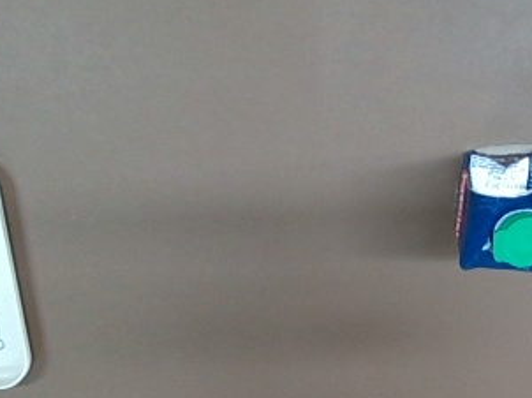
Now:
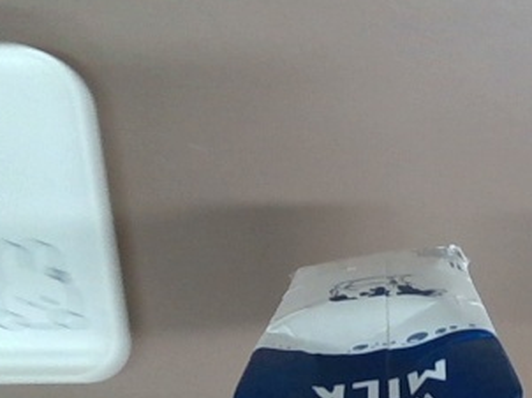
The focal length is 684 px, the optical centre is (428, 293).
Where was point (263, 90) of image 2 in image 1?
[112, 178]
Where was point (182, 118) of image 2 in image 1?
[60, 199]
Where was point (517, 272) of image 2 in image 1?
[307, 306]
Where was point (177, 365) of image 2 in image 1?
[68, 380]
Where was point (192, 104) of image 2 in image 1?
[67, 189]
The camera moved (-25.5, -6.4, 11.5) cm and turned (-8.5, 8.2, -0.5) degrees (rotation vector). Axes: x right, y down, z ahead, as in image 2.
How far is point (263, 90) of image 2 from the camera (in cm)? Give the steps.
Same point in image 1: (112, 178)
Lens distortion: small
Corrected for the turn = (112, 178) rotated by (8.5, -8.2, 0.5) degrees = (-31, 52)
Disparity in x = -31 - 263 = -294 px
Pixels from centre = -31 - 428 = -459 px
Depth = (focal length * move right - pixels from centre * move ahead) / disparity = (684 * (-25.5) - (-459) * 11.5) / (-294) = (-17442 - (-5278.5)) / (-294) = -12163.5 / (-294) = 41.4 cm
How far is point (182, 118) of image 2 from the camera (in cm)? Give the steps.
Same point in image 1: (60, 199)
Lens distortion: small
Corrected for the turn = (60, 199) rotated by (8.5, -8.2, 0.5) degrees = (-93, 74)
Disparity in x = -93 - 182 = -275 px
Pixels from centre = -93 - 428 = -521 px
Depth = (focal length * move right - pixels from centre * move ahead) / disparity = (684 * (-25.5) - (-521) * 11.5) / (-275) = (-17442 - (-5991.5)) / (-275) = -11450.5 / (-275) = 41.6 cm
